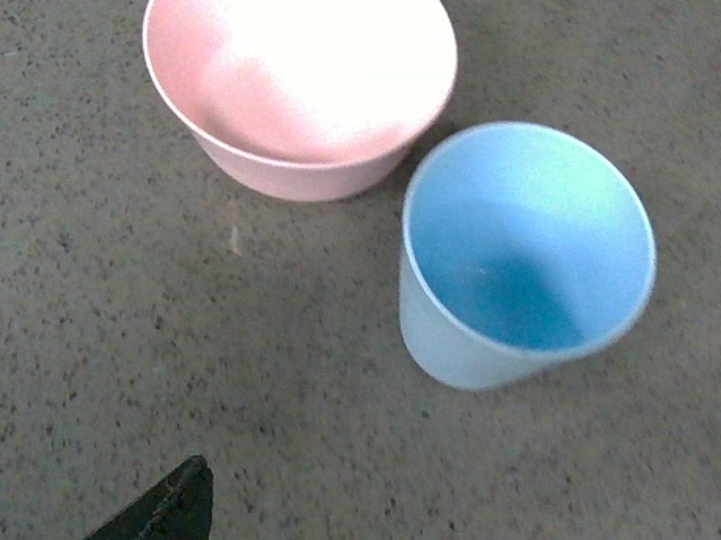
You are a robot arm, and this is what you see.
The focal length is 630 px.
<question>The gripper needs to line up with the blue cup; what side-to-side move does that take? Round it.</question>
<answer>right: 3 centimeters</answer>
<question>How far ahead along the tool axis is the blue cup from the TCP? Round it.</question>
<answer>15 centimeters</answer>
